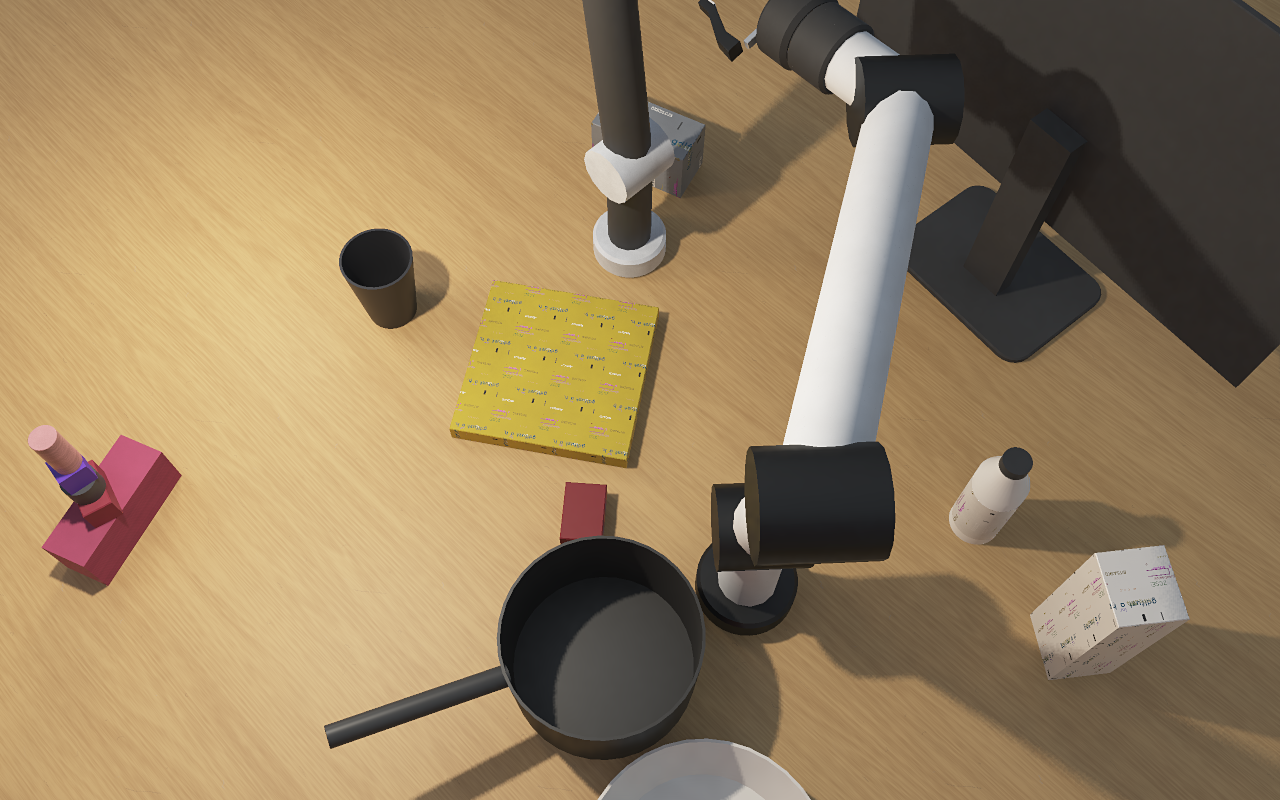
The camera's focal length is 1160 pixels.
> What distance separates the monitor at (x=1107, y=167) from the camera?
117.7 centimeters
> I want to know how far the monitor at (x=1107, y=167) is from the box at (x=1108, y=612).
45.0 centimeters
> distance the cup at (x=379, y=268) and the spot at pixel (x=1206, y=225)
89.7 centimeters
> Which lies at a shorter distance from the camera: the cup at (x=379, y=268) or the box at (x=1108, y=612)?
The box
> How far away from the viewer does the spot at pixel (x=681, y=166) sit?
142.9 centimeters
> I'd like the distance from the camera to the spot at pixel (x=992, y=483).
116.6 centimeters
